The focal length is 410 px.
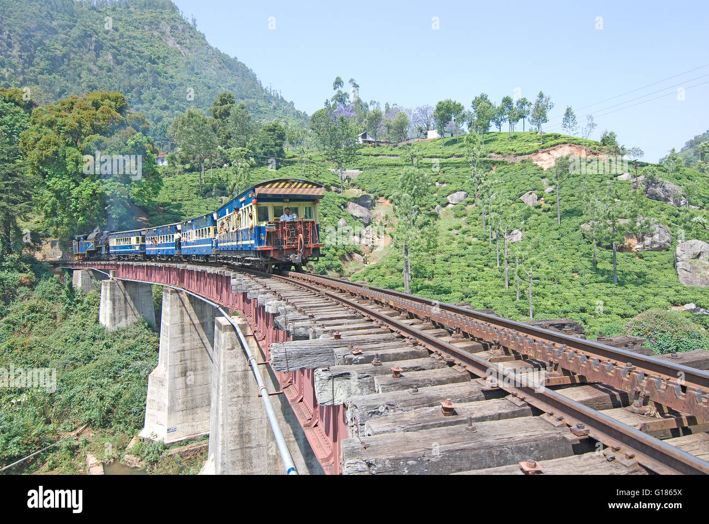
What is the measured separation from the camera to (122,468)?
1933cm

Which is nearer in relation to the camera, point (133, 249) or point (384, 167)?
point (133, 249)

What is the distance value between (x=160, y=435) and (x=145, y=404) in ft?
11.3

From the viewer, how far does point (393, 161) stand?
79562 mm

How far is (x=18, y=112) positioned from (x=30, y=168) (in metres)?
29.1

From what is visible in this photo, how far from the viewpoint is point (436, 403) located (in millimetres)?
3934

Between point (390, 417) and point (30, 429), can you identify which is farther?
point (30, 429)

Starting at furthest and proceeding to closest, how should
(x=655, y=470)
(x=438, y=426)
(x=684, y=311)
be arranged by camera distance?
(x=684, y=311)
(x=438, y=426)
(x=655, y=470)

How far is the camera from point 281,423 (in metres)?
11.2

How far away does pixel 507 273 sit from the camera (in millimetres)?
29234

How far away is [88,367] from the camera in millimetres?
25828

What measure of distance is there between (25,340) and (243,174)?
78.3 ft

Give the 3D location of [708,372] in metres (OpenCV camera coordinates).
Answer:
(3.53, 1.10, 4.07)

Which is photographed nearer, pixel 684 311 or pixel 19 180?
pixel 684 311

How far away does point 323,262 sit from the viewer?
121 feet

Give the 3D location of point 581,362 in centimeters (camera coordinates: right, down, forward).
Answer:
(248, 109, 446)

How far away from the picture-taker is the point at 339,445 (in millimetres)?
4395

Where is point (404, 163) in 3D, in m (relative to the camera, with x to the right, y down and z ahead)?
(9.05, -17.86, 74.06)

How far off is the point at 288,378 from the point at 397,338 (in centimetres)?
192

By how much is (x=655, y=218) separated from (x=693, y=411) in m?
43.3

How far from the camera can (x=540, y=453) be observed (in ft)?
10.1

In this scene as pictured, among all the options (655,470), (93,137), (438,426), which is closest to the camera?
(655,470)

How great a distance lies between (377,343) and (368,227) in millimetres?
44003
